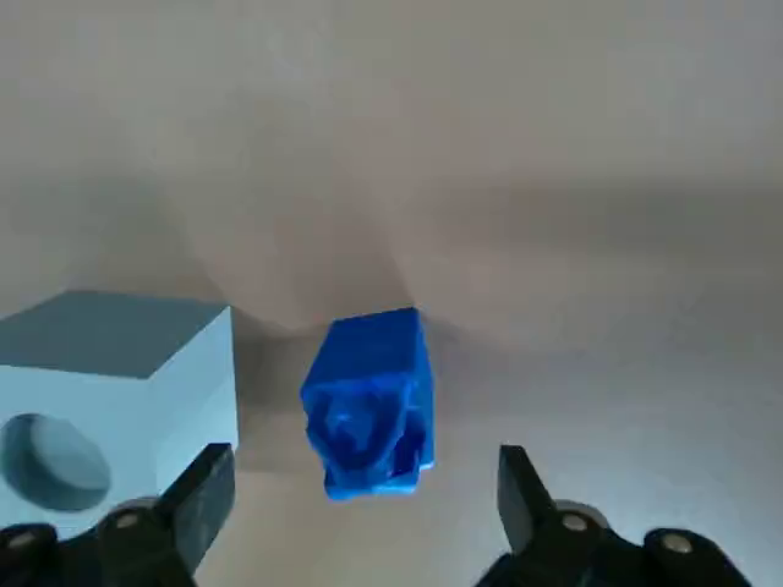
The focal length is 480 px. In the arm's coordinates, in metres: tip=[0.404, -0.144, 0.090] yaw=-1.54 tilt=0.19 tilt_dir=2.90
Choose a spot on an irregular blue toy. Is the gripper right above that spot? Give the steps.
Irregular blue toy: pixel (368, 385)
Where the gripper would land: (375, 420)
Gap right in the picture ≈ -0.003 m
Gap up in the picture ≈ 0.009 m
Picture right, in the arm's axes = (cos(yaw), sin(yaw)) = (cos(-1.54), sin(-1.54)) = (0.031, -1.000)
Picture up, in the arm's axes = (-sin(yaw), cos(yaw)) = (1.000, 0.031)
Move = gap right × picture right + gap up × picture up = -0.003 × (0.031, -1.000) + 0.009 × (1.000, 0.031) = (0.009, 0.003) m
Target = tip + move = (0.404, -0.144) + (0.009, 0.003) = (0.413, -0.141) m
Length of the move = √(0.009² + 0.003²) = 0.009 m
Lined up (within 0.02 m)? 0.009 < 0.02, so yes
